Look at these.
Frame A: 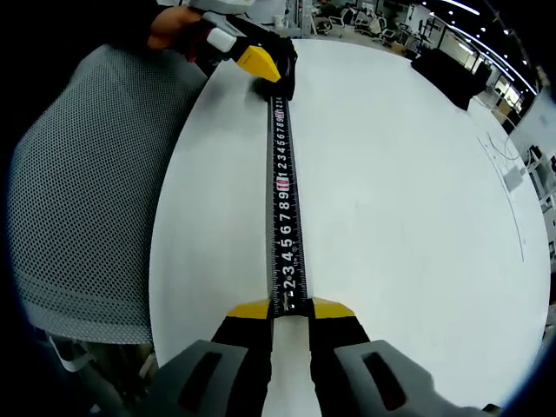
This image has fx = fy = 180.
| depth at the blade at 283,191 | 0.15 m. |
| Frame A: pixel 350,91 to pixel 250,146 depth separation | 0.05 m. |
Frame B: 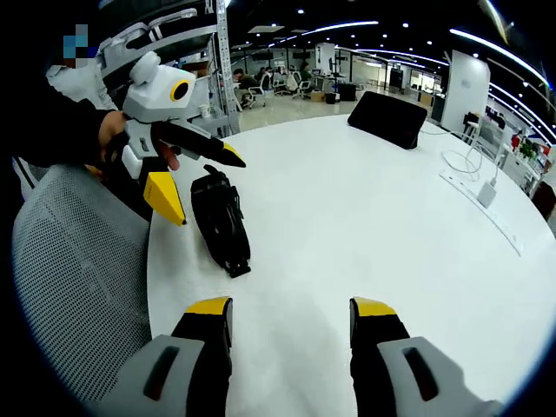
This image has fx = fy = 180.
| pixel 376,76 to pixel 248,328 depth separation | 3.72 m. |
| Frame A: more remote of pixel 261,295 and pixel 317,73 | Pixel 317,73. |
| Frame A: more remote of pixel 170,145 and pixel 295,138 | Pixel 170,145. |
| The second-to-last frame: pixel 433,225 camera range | 0.14 m. |
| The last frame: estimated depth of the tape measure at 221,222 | 0.17 m. |
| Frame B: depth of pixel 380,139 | 0.44 m. |
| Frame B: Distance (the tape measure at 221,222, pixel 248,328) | 0.11 m. |
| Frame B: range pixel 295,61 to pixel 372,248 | 5.75 m. |
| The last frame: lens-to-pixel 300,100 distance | 3.94 m. |
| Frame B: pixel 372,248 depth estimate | 0.20 m. |
